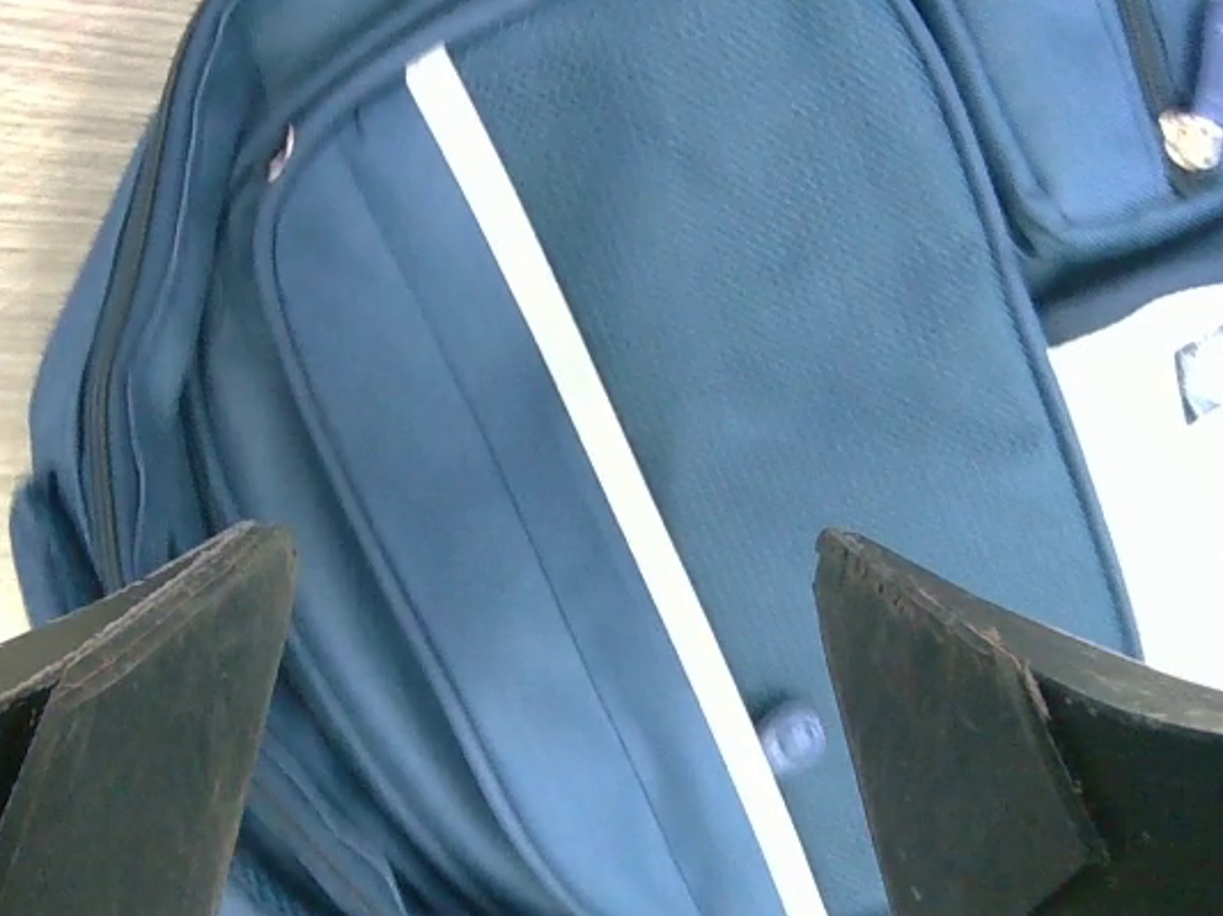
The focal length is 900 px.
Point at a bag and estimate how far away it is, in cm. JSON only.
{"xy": [558, 260], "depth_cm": 17.4}
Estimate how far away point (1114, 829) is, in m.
0.069
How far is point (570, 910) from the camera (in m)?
0.203
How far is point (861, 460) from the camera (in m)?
0.197
